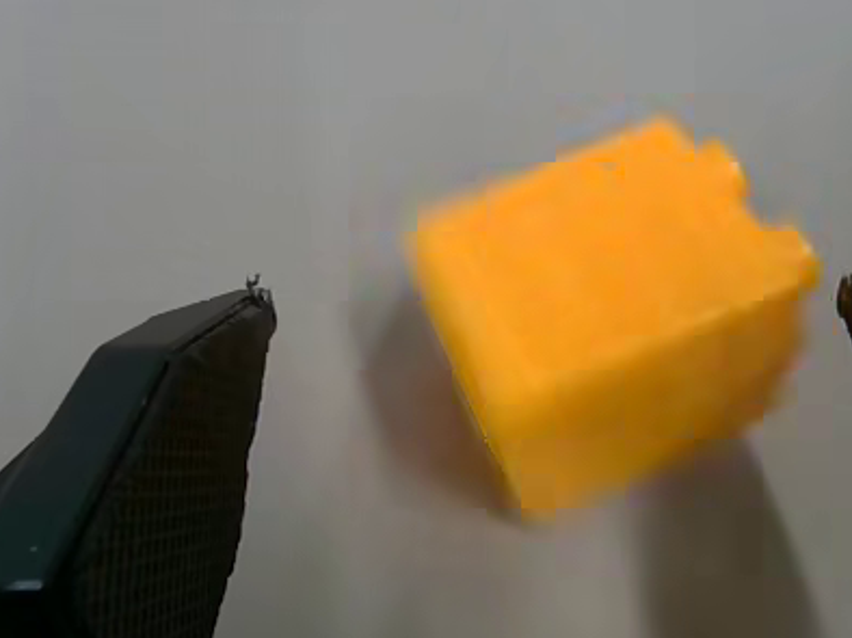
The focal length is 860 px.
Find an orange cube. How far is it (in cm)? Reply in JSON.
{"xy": [610, 310], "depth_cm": 9.9}
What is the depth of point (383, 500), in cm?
11.9
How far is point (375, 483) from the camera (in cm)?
12.0
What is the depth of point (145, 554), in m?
0.065
